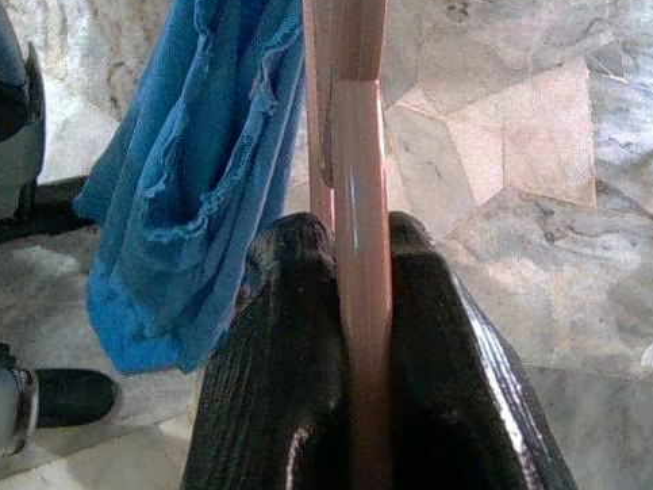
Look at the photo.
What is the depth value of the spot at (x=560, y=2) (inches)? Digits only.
44
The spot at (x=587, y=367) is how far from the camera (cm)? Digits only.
92
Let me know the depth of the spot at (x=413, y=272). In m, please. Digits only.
0.07
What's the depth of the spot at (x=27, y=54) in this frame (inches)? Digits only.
17
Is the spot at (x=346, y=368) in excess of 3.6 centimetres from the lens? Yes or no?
Yes.
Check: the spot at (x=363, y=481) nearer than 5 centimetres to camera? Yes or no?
No.
